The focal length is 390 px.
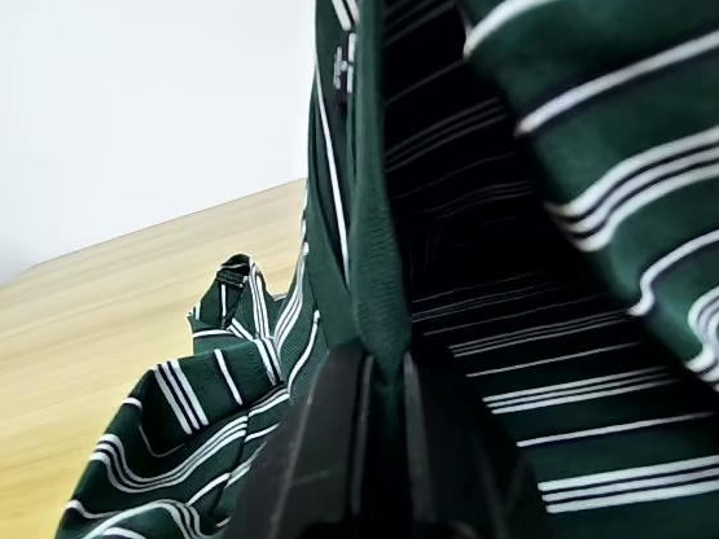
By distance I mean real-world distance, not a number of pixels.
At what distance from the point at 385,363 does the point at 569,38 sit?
7.1 cm

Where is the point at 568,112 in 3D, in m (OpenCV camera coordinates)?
(0.043, -0.032, 0.083)

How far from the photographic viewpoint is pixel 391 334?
0.08 meters

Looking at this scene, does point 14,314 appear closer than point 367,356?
No

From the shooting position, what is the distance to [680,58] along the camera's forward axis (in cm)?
7.6

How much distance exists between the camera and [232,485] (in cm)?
11.8

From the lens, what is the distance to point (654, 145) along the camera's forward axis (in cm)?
8.5

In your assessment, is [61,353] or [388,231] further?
[61,353]

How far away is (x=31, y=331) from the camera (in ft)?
1.19

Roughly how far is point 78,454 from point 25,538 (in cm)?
4.2

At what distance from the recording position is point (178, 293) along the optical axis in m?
0.34

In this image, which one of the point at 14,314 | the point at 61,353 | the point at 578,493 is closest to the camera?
the point at 578,493

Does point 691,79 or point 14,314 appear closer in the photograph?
point 691,79

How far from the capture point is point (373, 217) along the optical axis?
79 mm

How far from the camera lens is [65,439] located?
19.2cm

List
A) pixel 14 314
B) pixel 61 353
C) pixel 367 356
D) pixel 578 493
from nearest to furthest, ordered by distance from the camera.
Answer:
pixel 367 356, pixel 578 493, pixel 61 353, pixel 14 314

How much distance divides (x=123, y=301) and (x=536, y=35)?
38.6cm

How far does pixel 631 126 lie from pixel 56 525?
0.727ft

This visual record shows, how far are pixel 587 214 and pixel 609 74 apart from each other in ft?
0.09

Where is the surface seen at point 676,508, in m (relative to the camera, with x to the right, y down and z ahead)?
(0.081, 0.061, 0.091)

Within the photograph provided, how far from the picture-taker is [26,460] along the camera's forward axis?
0.18 meters

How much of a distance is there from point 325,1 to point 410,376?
93 mm

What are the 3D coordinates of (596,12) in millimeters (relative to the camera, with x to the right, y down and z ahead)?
(43, -47, 74)
